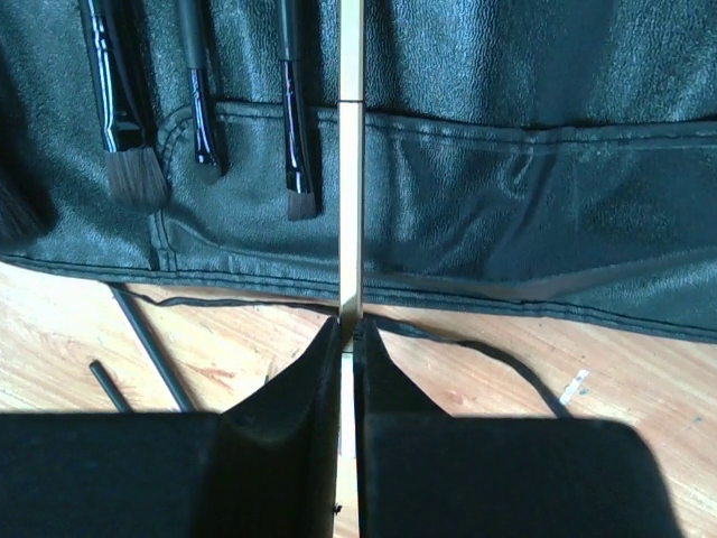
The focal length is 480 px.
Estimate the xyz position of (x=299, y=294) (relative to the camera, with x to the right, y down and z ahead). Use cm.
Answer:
(-2.2, 1.0, 18.5)

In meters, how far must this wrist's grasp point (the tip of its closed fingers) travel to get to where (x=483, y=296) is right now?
0.05

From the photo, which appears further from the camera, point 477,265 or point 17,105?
point 17,105

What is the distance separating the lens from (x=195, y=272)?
0.19 metres

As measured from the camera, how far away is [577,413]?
199mm

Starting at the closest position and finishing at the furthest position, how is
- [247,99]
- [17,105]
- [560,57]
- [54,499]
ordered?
1. [54,499]
2. [560,57]
3. [247,99]
4. [17,105]

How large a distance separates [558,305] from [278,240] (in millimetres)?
102

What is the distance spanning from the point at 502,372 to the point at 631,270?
69 millimetres

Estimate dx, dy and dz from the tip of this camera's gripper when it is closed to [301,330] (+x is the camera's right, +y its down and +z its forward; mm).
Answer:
(-22, 7, 56)

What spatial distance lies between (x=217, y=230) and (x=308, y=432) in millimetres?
126

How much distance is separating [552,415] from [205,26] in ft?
0.64

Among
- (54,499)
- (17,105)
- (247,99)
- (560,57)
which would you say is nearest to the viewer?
(54,499)

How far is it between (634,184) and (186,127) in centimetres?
14.1

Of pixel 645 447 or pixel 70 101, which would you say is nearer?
pixel 645 447

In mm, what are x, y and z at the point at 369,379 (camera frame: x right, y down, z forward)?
(2, 21, 93)

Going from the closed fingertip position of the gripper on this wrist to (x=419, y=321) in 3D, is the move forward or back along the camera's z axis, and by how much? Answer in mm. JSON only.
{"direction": "forward", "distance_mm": 40}

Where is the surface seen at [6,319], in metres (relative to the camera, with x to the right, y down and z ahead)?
(-0.175, 0.025, 0.242)

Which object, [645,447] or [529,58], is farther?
[529,58]

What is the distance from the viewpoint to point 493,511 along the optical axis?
2.9 centimetres

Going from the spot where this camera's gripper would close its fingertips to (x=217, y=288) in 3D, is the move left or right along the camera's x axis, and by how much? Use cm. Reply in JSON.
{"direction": "left", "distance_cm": 5.6}

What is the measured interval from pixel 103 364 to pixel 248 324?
0.09 m

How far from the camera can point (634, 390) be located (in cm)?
18.6

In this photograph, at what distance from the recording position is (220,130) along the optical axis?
15.9 centimetres

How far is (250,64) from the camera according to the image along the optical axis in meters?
0.15

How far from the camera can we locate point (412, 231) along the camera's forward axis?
0.16 m

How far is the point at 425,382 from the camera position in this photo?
0.679ft

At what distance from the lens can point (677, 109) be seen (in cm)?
12.8
